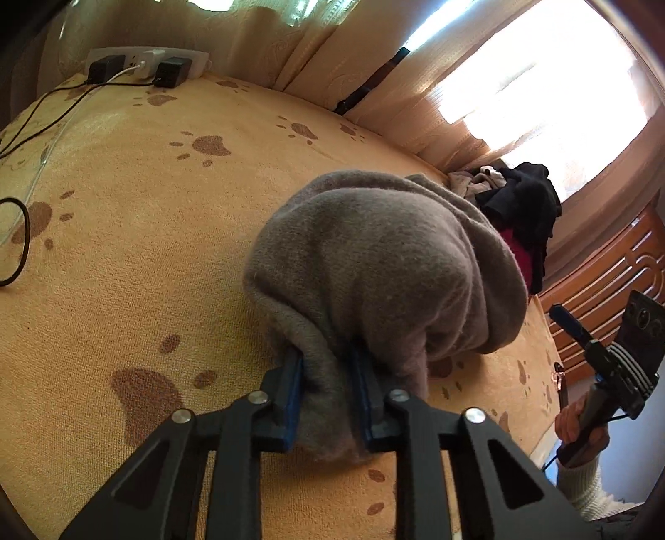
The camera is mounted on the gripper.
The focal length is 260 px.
How much more remote from the camera is pixel (x=181, y=102) than pixel (x=423, y=407)? ~15.8 cm
